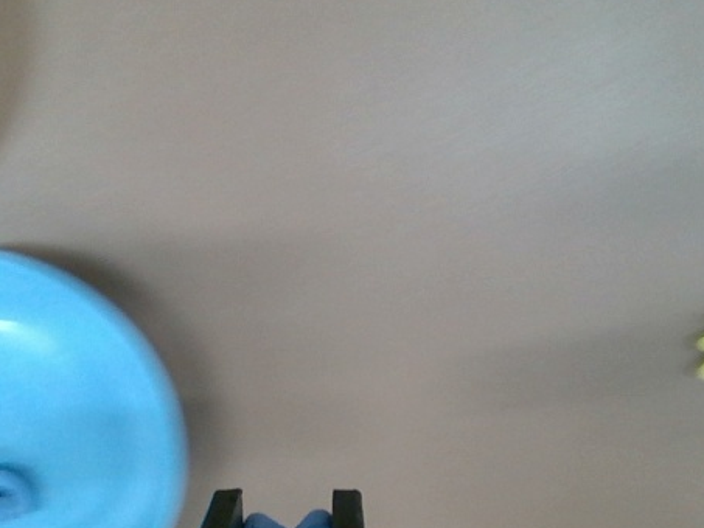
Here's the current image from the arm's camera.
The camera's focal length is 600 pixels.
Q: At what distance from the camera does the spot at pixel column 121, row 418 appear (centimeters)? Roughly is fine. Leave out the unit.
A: 29
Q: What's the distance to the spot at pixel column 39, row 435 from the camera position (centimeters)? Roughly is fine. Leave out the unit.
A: 29
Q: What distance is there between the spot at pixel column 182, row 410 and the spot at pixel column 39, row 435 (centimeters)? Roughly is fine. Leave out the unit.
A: 7
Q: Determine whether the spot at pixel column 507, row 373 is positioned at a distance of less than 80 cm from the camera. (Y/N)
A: Y
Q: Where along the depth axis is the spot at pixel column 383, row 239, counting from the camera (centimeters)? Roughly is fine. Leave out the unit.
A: 30
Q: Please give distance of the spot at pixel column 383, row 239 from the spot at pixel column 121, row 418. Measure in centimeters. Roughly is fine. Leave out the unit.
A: 16
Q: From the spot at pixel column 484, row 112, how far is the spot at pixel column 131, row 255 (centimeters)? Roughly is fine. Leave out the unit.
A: 19
